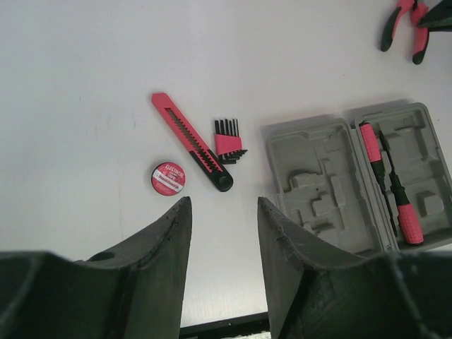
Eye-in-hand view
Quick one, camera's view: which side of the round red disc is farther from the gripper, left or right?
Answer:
left
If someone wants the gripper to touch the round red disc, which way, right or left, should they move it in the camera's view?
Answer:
left
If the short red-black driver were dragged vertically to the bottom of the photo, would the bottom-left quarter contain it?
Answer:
no
